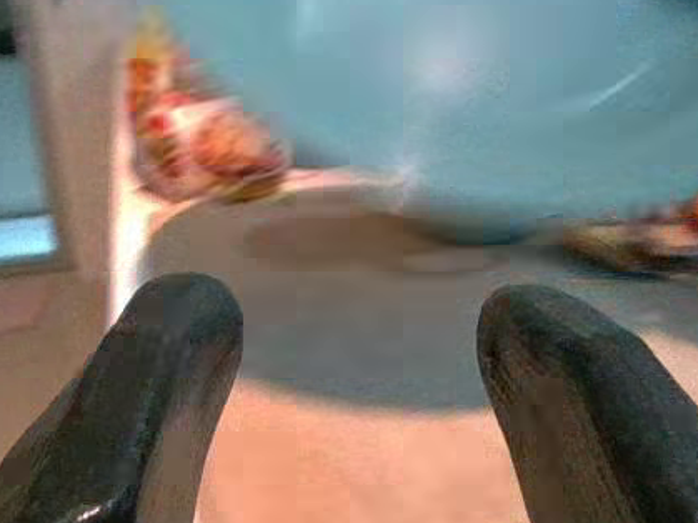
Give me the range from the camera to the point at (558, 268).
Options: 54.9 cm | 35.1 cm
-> 35.1 cm
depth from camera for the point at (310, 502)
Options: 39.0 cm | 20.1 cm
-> 20.1 cm
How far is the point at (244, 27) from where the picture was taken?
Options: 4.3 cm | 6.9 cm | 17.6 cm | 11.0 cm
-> 17.6 cm
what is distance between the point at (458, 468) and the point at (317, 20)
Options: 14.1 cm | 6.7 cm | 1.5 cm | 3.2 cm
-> 14.1 cm
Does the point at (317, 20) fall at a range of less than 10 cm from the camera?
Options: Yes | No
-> No
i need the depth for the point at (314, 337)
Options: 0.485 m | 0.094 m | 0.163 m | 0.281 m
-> 0.281 m
